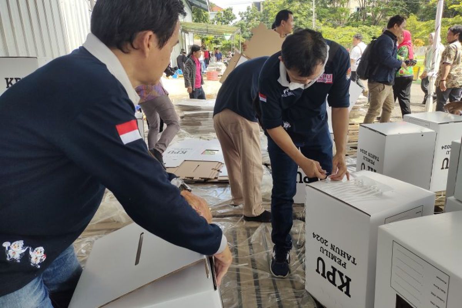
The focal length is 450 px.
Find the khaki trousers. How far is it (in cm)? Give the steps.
Position in the image: (241, 159)
Edges: (228, 109), (254, 216)
Size in the image = √((254 − 228)² + (216 − 109)²) = 110 px
True size ≈ 77.6 cm
Distance from the camera = focal length × true size / size in the image = 450 × 77.6 / 110 = 317.5 cm
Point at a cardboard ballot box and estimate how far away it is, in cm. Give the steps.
Position in the image: (397, 151)
Edges: (358, 140), (432, 160)
Size in the image = √((432 − 358)² + (160 − 140)²) = 77 px
True size ≈ 53.8 cm
Distance from the camera = focal length × true size / size in the image = 450 × 53.8 / 77 = 314.4 cm
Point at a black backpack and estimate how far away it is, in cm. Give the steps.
Position in the image: (366, 61)
Edges: (362, 79), (373, 37)
Size in the image = √((373 − 362)² + (79 − 37)²) = 43 px
True size ≈ 45.5 cm
Distance from the camera = focal length × true size / size in the image = 450 × 45.5 / 43 = 476.2 cm
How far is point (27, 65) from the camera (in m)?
2.968
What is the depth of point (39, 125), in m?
1.358
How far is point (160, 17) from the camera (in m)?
1.475
